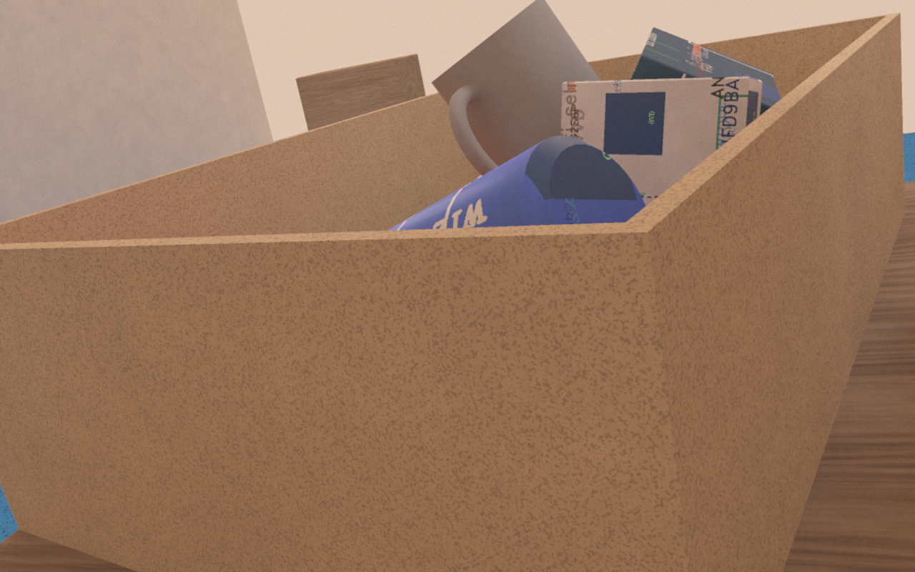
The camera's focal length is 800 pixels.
In this picture, how far from the camera is the point at (68, 359), in m?
Answer: It's about 0.360 m away.
closest to cam between the point at (539, 138) and the point at (620, 249)?
Answer: Going with the point at (620, 249).
Ranking the point at (379, 170) and the point at (567, 76) by distance from the camera, which comes out farther?
Answer: I think the point at (379, 170).
